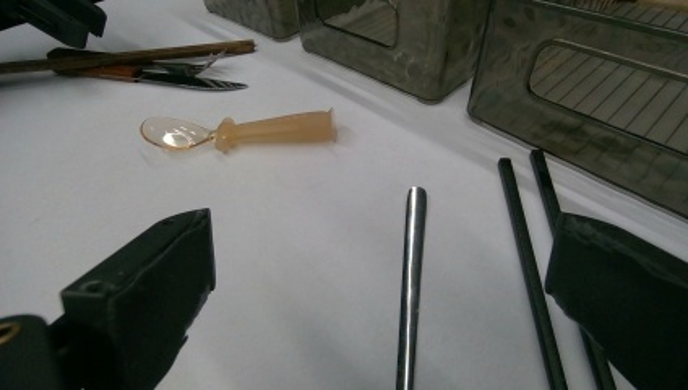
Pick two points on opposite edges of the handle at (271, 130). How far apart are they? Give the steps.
Real span ≈ 7.5 cm
Endpoints: (217, 135), (332, 125)
Span in the image = √((332 − 217)² + (135 − 125)²) = 115 px
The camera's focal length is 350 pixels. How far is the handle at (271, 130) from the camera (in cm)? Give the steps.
Depth = focal length × real span ÷ span in the image = 350 × 7.5 ÷ 115 = 22.8 cm
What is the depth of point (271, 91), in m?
0.28
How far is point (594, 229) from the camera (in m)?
0.07
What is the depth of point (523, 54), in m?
0.18
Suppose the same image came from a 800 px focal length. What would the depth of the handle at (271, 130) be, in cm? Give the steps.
Depth = focal length × real span ÷ span in the image = 800 × 7.5 ÷ 115 = 52.2 cm
